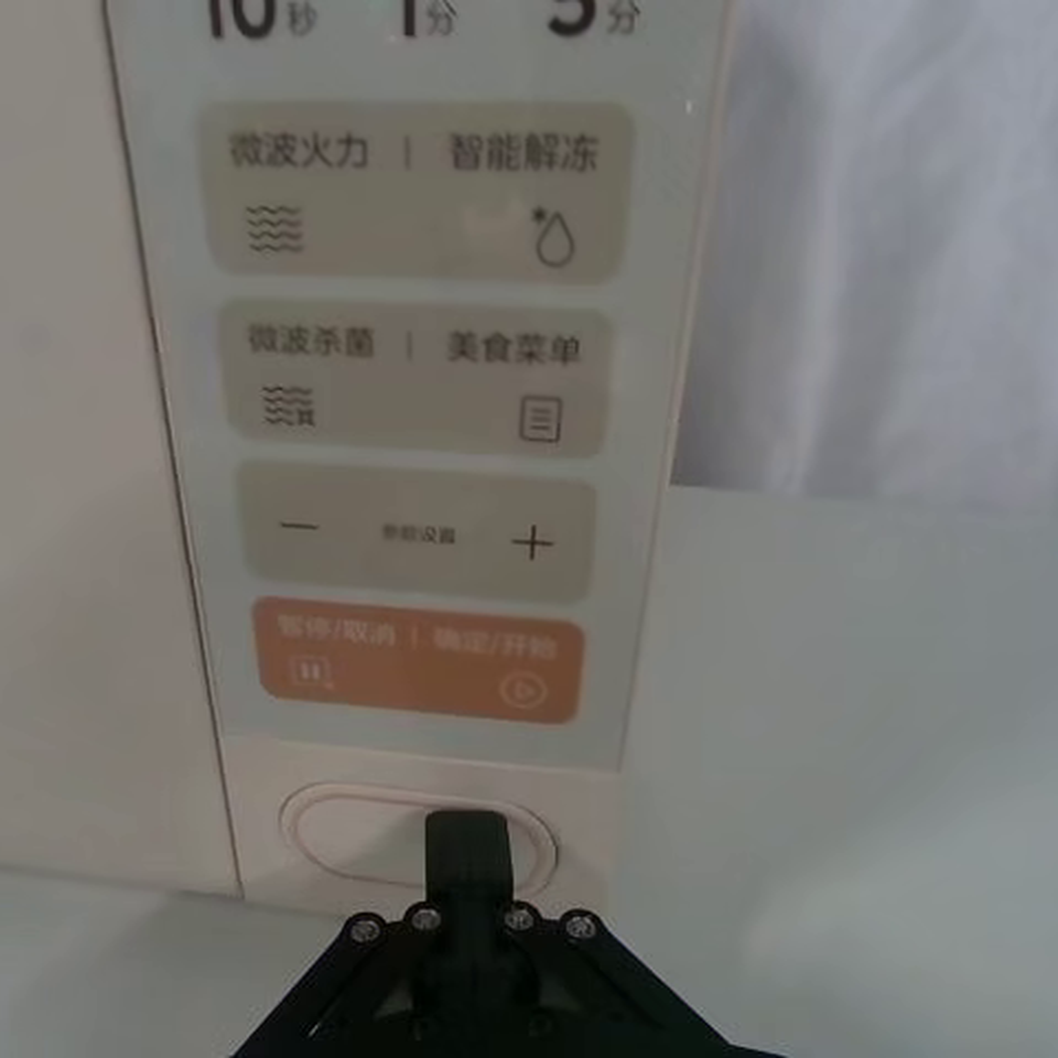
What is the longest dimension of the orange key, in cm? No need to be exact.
6
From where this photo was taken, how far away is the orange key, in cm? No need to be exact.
16
